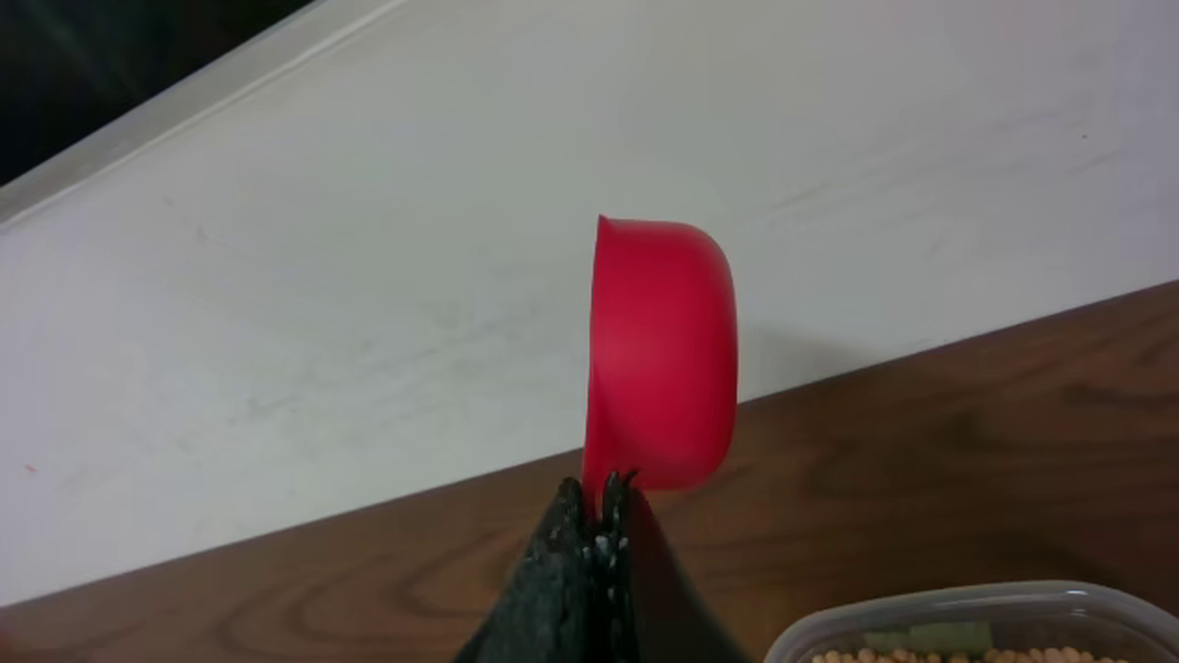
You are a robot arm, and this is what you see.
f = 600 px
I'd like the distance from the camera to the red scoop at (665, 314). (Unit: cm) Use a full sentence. In camera coordinates, the red scoop at (665, 314) has a depth of 10.0 cm.
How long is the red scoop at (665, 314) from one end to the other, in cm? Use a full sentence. Measured end to end, the red scoop at (665, 314) is approximately 4.9 cm.
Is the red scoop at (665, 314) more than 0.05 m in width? No
